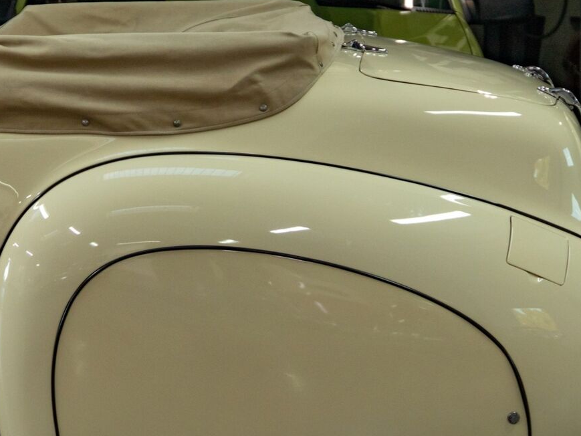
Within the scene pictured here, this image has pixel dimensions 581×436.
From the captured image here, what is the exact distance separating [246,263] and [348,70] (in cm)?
61

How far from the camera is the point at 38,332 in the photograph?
7.35ft

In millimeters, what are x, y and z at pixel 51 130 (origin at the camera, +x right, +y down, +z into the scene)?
(-496, -182, 2346)

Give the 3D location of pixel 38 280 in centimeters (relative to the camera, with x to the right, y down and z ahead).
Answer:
(-50, 12, 223)

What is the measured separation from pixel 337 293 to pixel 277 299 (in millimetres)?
119

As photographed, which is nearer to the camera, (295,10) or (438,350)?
(438,350)

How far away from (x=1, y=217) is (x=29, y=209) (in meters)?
0.06

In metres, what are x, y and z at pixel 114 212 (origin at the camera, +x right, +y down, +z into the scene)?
(-0.35, -0.01, 2.23)

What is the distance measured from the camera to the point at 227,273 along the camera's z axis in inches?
88.1

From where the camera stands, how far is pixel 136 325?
7.38 feet

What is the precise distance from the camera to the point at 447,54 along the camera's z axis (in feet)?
10.3

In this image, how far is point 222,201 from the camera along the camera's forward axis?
2.24 m

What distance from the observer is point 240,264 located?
2233 mm

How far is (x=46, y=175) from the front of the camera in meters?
2.30

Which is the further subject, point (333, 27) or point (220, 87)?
point (333, 27)

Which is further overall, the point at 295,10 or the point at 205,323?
the point at 295,10

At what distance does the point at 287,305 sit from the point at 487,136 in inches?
22.8

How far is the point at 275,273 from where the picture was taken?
7.34ft

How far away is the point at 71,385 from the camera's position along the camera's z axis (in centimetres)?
227

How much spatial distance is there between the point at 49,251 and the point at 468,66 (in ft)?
4.07

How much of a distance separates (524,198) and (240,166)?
61 centimetres
